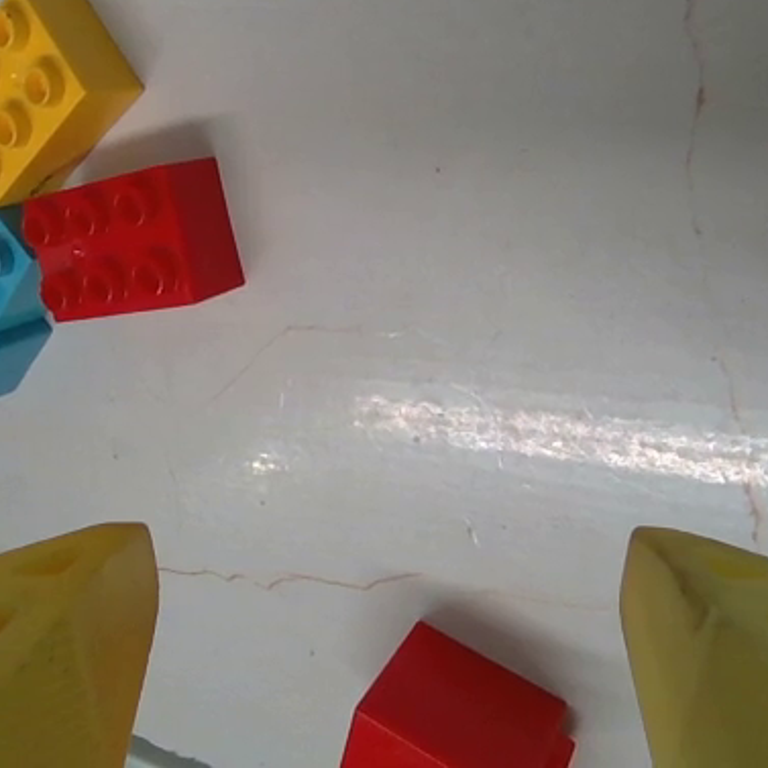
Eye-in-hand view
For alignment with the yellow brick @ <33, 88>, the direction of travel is left.
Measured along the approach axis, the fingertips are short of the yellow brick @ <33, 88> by 4.5 inches.
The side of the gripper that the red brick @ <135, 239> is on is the left.
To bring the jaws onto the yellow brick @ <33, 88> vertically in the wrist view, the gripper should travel 1.1 inches up.
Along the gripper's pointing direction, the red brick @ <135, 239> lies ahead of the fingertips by 3.8 inches.
